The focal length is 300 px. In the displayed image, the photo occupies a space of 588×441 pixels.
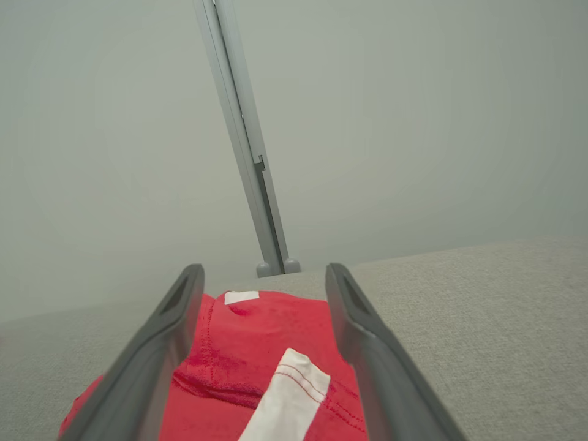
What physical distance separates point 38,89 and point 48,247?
40.2 centimetres

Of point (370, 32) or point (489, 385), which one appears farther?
point (370, 32)

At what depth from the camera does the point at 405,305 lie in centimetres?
31.0

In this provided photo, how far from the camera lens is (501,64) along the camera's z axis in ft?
1.97

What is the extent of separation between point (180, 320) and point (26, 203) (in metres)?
0.92

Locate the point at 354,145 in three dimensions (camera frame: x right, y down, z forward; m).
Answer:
(0.122, -0.154, 0.657)

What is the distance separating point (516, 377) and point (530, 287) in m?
0.13

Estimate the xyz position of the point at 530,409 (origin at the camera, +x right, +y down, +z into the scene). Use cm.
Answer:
(14.6, 11.7, 18.9)

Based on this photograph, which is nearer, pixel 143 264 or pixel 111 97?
pixel 111 97

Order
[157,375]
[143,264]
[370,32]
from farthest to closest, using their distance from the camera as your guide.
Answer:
[143,264]
[370,32]
[157,375]

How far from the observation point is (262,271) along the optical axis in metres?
0.76

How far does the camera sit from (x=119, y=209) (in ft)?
2.34

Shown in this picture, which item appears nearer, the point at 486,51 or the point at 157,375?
the point at 157,375

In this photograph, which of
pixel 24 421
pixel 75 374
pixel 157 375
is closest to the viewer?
pixel 157 375

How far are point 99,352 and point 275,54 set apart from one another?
23.01 inches

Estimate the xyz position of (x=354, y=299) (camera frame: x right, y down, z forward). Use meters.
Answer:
(0.018, 0.023, 0.090)

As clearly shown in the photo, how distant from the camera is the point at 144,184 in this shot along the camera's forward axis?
2.271 ft

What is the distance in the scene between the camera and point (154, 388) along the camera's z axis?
0.197 feet

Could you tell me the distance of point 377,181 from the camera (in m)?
0.68

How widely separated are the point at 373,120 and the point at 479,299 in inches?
17.15

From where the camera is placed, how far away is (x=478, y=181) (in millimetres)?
672

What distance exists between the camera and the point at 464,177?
2.198 feet

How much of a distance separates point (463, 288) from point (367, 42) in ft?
1.58
